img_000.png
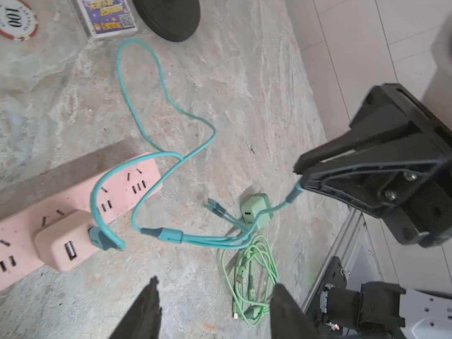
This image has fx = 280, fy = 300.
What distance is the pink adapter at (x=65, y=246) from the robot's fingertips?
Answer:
5.7 in
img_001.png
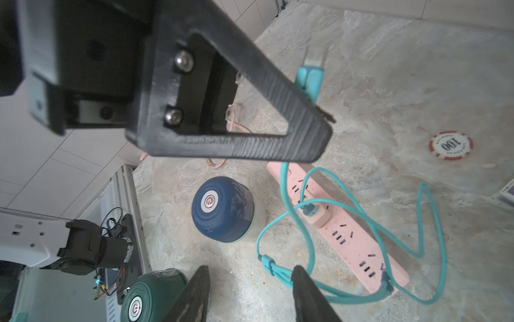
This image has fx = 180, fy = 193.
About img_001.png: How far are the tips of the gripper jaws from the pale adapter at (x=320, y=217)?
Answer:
5.9 in
